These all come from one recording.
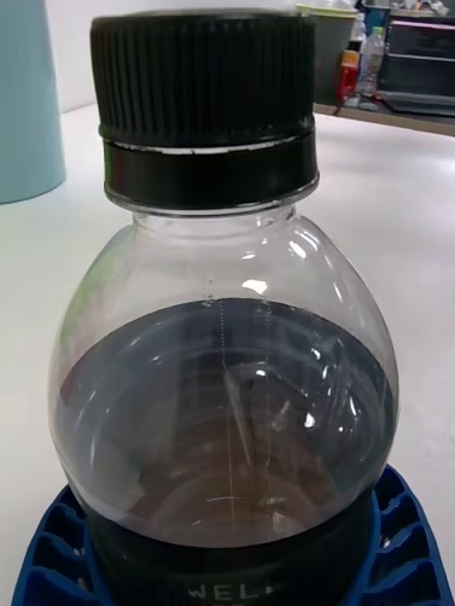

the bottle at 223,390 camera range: 8.9 centimetres
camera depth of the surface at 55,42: 68.8 centimetres
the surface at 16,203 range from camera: 46.4 centimetres
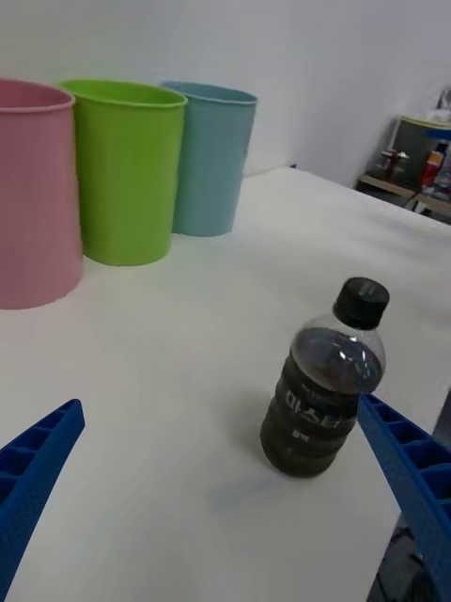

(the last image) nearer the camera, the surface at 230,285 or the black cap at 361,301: the black cap at 361,301
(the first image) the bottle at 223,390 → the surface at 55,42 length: 75.4 centimetres
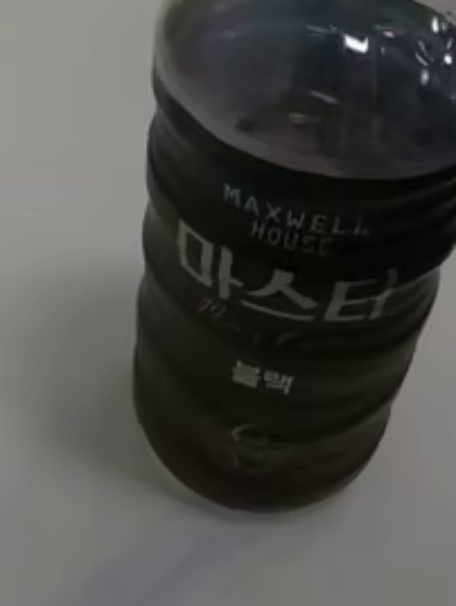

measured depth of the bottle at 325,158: 14.7 centimetres
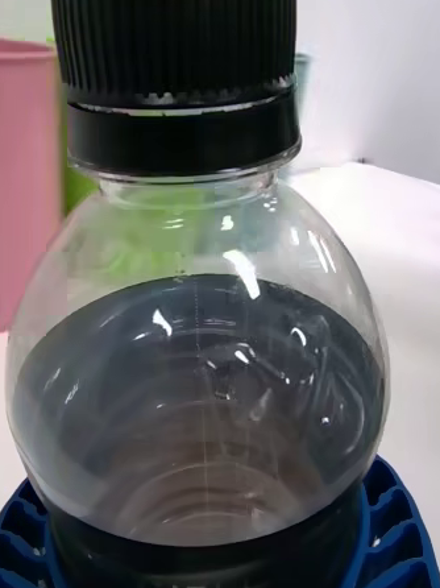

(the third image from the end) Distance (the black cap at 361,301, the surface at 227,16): 68.3 centimetres
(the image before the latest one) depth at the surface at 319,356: 18.6 centimetres
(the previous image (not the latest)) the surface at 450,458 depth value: 25.4 centimetres
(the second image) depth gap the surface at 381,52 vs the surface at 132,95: 62.4 centimetres
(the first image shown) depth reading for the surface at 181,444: 9.1 centimetres
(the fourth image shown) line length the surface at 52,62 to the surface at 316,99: 63.8 centimetres
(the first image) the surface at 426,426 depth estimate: 25.3 centimetres
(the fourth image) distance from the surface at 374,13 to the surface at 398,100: 24.1 centimetres
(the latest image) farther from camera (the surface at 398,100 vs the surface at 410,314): the surface at 398,100
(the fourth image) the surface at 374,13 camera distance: 93.4 centimetres
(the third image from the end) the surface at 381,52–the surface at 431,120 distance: 54.3 centimetres
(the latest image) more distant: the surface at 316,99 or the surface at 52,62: the surface at 316,99
